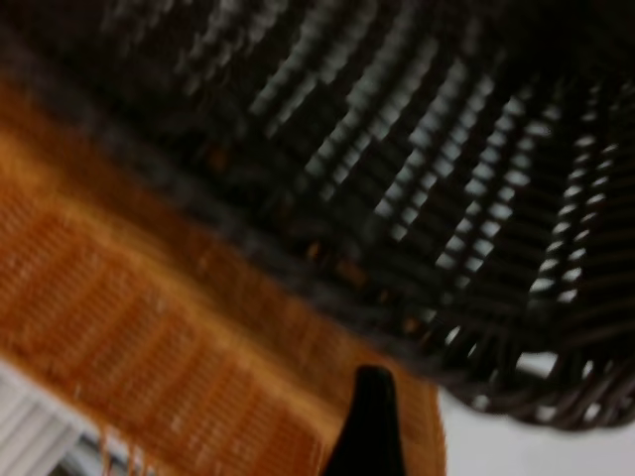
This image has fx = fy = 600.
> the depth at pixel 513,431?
~348 millimetres
